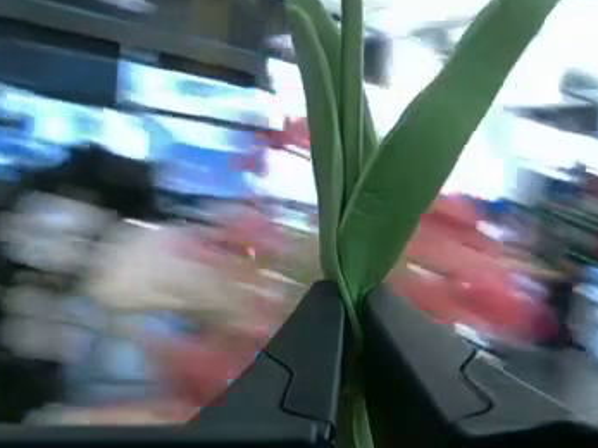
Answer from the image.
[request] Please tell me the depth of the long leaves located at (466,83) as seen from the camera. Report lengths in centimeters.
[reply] 10.6 cm
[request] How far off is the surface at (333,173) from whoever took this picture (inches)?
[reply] 4.1 in
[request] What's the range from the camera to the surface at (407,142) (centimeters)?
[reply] 10.3 cm
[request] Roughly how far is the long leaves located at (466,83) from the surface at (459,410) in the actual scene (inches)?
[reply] 2.6 in
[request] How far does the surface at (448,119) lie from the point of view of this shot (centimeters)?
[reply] 10.5 cm
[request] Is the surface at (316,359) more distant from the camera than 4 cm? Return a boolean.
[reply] True
